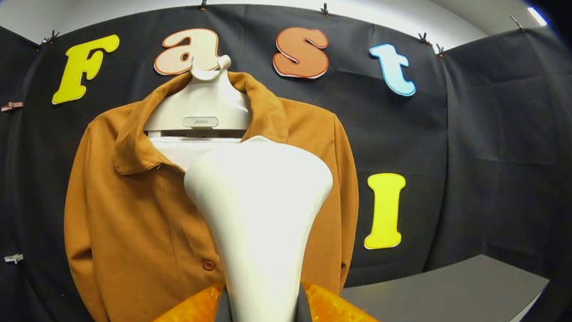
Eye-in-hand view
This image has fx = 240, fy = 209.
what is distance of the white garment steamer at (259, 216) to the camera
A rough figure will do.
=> 11 cm
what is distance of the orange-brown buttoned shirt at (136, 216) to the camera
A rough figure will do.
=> 25 cm
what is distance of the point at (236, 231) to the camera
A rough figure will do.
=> 11 cm
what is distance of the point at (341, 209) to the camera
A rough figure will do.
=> 31 cm
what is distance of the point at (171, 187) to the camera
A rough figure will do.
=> 26 cm
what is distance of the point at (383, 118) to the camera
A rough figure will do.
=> 84 cm
